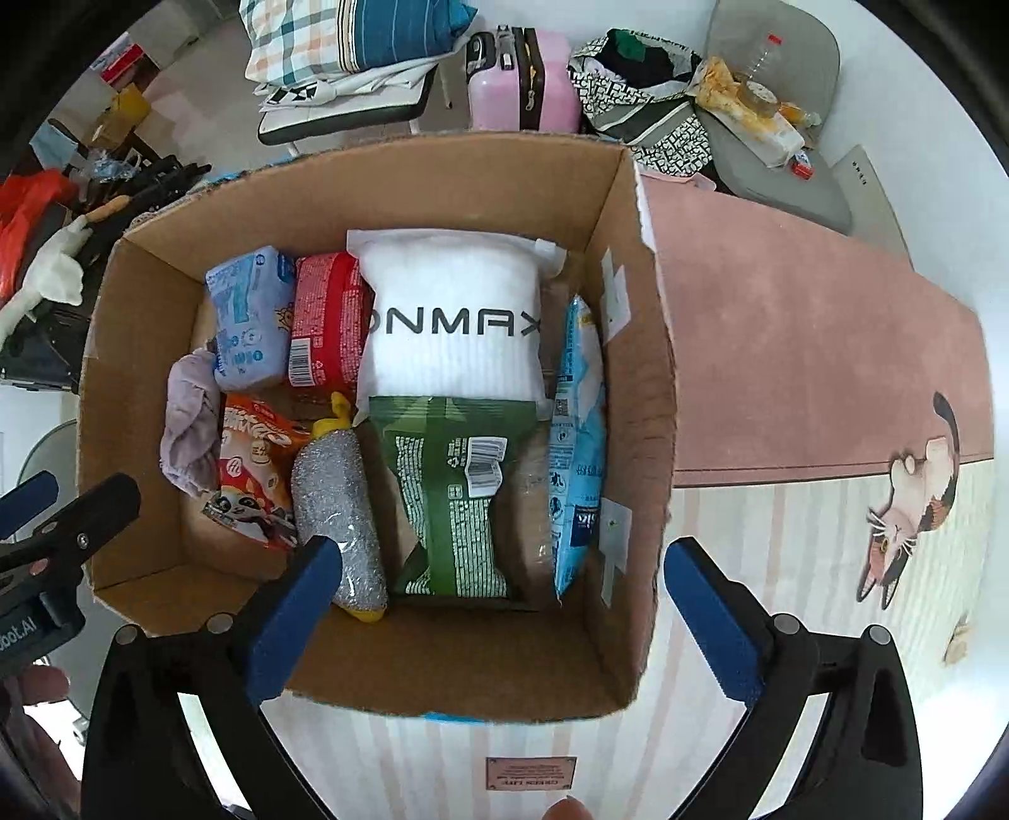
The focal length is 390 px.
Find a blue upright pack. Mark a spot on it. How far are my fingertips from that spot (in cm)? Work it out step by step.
Where the fingertips would meet: pixel (504, 535), depth: about 12.9 cm
Blue upright pack: pixel (577, 441), depth: about 19.7 cm
Forward = object depth - fingertip depth = 19.7 - 12.9 = 6.8 cm
Right of the fingertips: about 3.8 cm
Down from the fingertips: about -2.9 cm
Total distance = sqrt(forward^2 + right^2 + down^2) = sqrt(6.8^2 + 3.8^2 + (-2.9)^2) = 8.3 cm
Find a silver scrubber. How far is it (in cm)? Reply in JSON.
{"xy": [337, 504], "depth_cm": 20.1}
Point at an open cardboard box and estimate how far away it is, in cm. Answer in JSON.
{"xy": [637, 392], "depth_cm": 16.0}
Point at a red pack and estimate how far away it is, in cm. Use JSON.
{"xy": [325, 325], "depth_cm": 20.9}
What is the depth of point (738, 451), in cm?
23.7
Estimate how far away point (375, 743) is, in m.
0.229
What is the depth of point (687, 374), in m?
0.240
